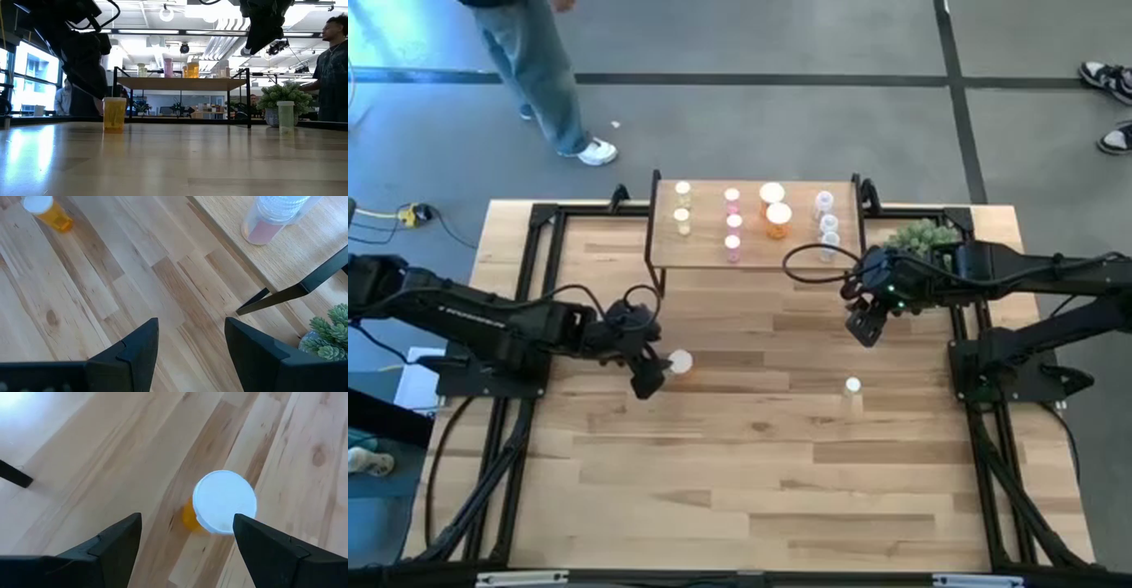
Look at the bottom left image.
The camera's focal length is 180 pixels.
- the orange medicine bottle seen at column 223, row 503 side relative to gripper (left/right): right
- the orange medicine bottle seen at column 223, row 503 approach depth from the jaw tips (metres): 0.01
